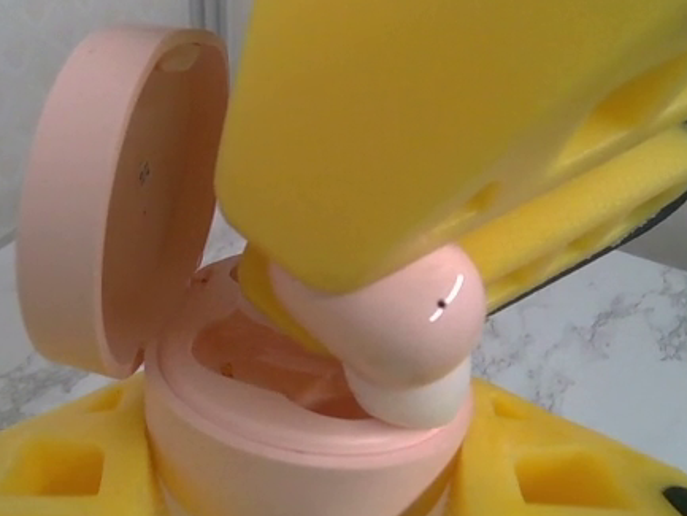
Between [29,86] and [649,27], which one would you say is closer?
[649,27]

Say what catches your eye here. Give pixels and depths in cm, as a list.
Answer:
- pink charging case (305, 454): 6.0 cm

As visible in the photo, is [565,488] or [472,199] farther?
[565,488]

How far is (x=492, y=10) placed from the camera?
0.041 metres

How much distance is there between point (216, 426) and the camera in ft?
0.203

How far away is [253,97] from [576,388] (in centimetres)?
50.0

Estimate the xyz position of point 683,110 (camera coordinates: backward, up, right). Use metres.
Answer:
(-0.059, 0.014, 0.031)

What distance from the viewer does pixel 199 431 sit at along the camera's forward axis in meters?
0.061

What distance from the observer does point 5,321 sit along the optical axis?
49.0 centimetres

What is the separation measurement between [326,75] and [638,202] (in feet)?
0.166

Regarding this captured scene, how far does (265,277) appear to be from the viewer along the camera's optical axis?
6.4 cm

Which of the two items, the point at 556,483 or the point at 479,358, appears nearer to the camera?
the point at 556,483

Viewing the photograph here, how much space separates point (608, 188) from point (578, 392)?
458 mm

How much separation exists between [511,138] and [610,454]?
0.046 m

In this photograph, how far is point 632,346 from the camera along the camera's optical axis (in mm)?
541

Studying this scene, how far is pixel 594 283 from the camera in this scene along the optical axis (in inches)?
23.85

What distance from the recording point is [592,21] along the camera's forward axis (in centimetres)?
3.9

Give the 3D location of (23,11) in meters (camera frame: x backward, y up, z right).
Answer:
(-0.532, 0.223, -0.291)
